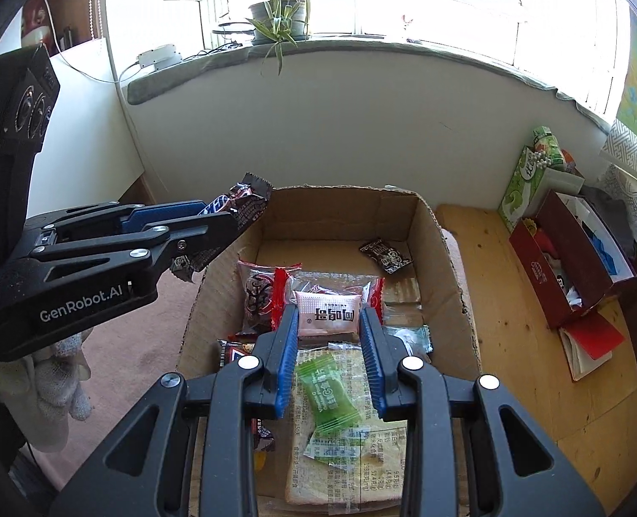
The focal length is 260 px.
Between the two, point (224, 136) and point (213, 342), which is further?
point (224, 136)

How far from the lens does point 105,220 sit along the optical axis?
11.2cm

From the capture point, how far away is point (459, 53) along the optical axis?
1.261 feet

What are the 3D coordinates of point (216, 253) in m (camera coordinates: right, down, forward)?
(-0.057, -0.002, 0.136)

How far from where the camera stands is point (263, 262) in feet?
0.821

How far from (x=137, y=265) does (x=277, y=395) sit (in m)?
0.061

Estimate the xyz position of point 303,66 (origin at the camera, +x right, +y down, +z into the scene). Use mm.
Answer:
(-36, -421, 457)

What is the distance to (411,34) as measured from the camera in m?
0.773

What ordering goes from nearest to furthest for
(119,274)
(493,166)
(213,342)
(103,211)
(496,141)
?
(119,274)
(103,211)
(213,342)
(496,141)
(493,166)

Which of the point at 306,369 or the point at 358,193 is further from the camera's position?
the point at 358,193

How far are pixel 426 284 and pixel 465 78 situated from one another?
1.760ft

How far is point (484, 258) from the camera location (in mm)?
559

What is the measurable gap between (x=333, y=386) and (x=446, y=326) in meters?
0.088

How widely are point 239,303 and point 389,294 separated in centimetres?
13.0

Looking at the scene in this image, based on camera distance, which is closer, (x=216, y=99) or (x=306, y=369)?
(x=306, y=369)

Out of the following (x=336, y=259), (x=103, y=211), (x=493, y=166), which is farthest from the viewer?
(x=493, y=166)

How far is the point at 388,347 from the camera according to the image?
0.279 ft

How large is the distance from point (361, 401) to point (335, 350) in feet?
0.124

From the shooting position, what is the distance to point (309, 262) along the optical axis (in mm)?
251

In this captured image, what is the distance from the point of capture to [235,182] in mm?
712

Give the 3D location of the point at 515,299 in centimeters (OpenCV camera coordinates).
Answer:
(45.6, 10.2, 47.1)

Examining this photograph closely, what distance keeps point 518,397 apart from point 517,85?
69.5 cm

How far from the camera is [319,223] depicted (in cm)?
25.7
